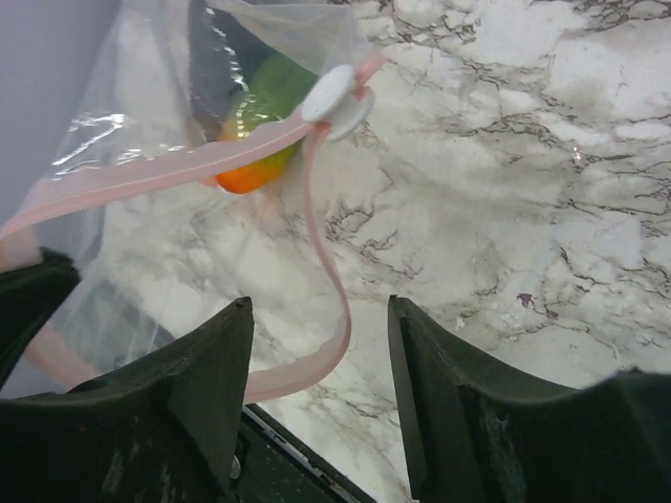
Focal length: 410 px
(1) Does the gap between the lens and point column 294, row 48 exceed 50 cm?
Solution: no
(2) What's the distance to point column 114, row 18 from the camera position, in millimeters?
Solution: 505 mm
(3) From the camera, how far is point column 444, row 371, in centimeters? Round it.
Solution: 8 cm
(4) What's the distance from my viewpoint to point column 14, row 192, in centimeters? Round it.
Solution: 50 cm
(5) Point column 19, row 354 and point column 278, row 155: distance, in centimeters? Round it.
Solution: 24 cm
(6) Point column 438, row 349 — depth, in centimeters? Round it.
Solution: 9 cm
